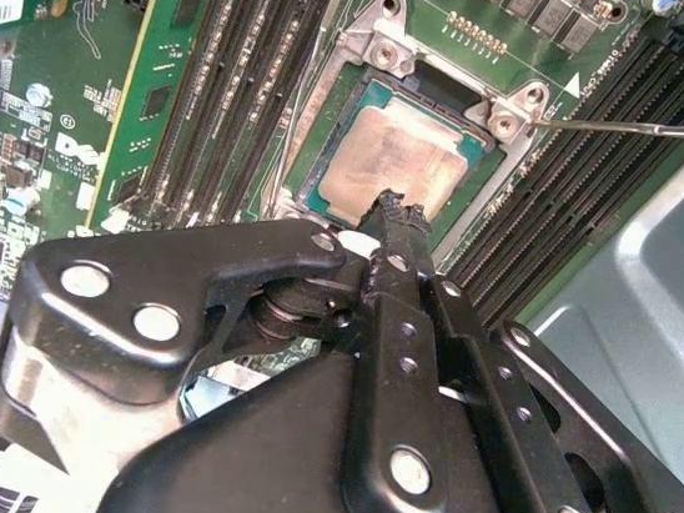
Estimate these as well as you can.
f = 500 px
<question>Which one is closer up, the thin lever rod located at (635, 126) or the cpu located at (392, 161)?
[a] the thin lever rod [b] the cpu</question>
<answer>a</answer>
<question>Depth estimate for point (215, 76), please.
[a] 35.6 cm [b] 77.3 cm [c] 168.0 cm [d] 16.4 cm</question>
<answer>d</answer>
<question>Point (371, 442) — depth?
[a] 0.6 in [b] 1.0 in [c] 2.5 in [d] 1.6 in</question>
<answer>c</answer>
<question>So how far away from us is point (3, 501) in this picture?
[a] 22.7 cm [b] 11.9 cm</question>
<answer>a</answer>
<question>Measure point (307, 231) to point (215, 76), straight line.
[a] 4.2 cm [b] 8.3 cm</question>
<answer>b</answer>
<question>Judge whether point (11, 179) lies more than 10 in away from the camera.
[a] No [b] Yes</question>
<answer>a</answer>
